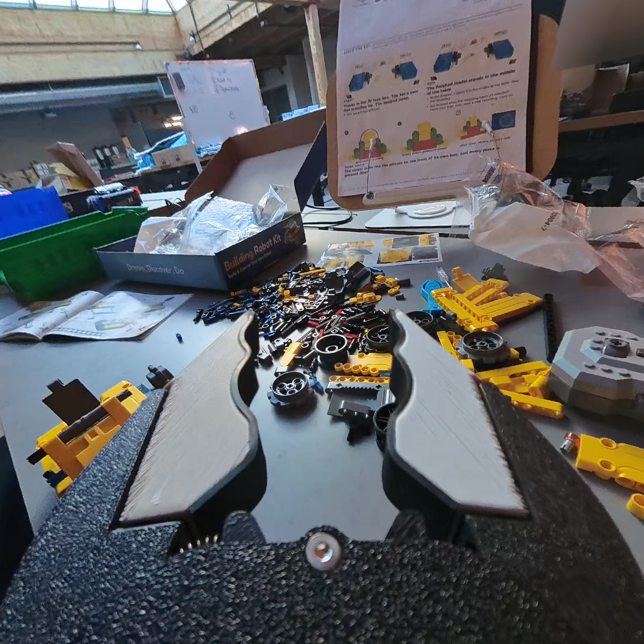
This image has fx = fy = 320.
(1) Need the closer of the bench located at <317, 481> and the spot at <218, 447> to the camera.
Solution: spot at <218, 447>
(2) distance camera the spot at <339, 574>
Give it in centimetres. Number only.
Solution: 4.7
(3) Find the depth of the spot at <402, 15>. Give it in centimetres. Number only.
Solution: 55.0
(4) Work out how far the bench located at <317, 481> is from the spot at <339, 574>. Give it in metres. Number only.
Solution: 0.162
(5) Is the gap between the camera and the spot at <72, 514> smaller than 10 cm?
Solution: yes
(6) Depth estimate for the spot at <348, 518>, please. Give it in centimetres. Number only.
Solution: 17.3
